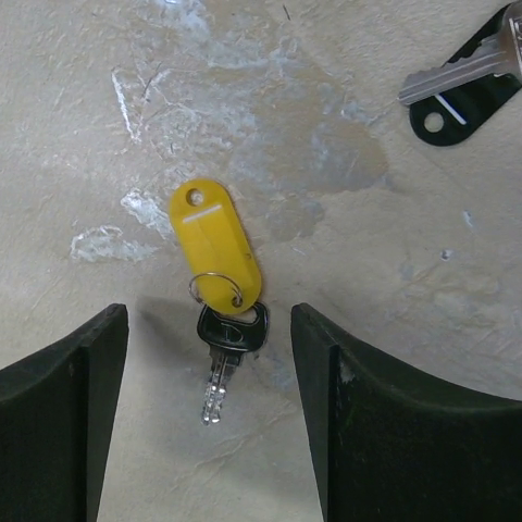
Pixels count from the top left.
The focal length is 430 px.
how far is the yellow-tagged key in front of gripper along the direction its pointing 2.3 cm in the pointing direction.
